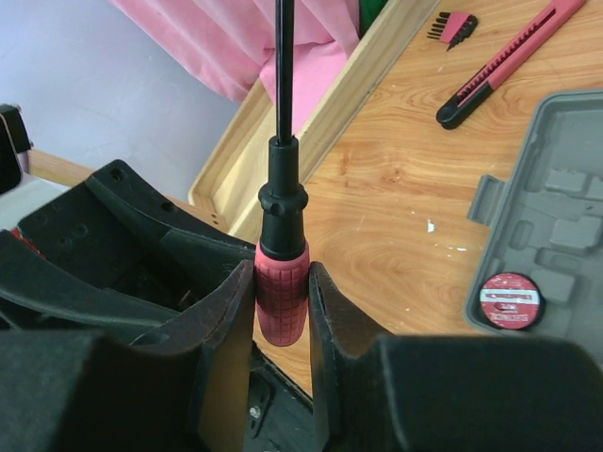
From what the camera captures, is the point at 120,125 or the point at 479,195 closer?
the point at 479,195

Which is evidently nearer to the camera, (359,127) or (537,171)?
(537,171)

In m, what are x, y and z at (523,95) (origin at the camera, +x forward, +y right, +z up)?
(0.339, 0.210, 0.120)

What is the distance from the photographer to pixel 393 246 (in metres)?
0.399

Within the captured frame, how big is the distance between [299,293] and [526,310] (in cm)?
21.6

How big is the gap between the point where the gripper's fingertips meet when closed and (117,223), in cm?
10.1

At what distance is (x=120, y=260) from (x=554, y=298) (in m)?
0.286

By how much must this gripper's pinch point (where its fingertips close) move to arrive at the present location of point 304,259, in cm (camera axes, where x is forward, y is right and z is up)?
(-1.8, 0.9, 0.7)

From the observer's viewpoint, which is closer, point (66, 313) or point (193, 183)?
point (66, 313)

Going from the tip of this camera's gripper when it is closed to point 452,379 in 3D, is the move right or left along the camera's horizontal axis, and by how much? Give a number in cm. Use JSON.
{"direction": "right", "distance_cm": 2.0}

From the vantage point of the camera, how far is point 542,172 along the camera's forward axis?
0.300 metres

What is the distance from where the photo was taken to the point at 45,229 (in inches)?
6.60

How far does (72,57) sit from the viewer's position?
60.5 cm

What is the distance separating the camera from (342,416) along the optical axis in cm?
6.1

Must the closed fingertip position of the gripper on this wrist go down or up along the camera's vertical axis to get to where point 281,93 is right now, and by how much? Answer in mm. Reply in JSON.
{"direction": "up", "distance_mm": 54}

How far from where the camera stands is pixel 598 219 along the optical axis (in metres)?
0.252

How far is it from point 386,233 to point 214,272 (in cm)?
26.4

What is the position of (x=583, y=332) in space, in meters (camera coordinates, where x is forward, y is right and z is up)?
(0.249, 0.196, -0.075)

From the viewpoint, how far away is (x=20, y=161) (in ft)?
0.615

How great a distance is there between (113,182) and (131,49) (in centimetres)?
58.2

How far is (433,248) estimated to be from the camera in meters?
0.361

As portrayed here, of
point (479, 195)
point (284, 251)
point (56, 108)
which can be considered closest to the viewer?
point (284, 251)

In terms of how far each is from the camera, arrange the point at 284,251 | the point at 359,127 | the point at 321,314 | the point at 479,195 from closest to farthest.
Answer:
1. the point at 321,314
2. the point at 284,251
3. the point at 479,195
4. the point at 359,127

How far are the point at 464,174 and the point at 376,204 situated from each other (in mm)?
108

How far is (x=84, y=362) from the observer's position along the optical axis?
0.113 ft

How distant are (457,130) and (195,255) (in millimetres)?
313

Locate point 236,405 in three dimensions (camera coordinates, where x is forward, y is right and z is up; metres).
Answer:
(0.097, -0.017, -0.049)
